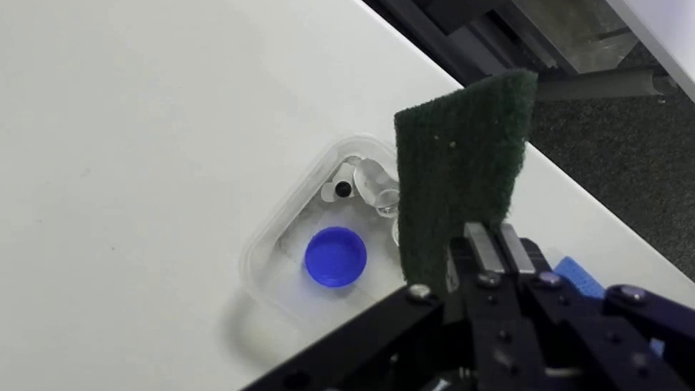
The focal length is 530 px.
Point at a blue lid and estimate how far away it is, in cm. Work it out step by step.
Pixel: (335, 252)
Endpoints: (305, 257), (366, 257)
Size in the image = 366 - 305 = 61 px
Actual size: about 3.8 cm
Distance = focal length * actual size / size in the image = 530 * 3.8 / 61 = 33.0 cm
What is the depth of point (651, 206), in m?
1.388
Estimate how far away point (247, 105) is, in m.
0.318
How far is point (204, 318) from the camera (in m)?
0.336
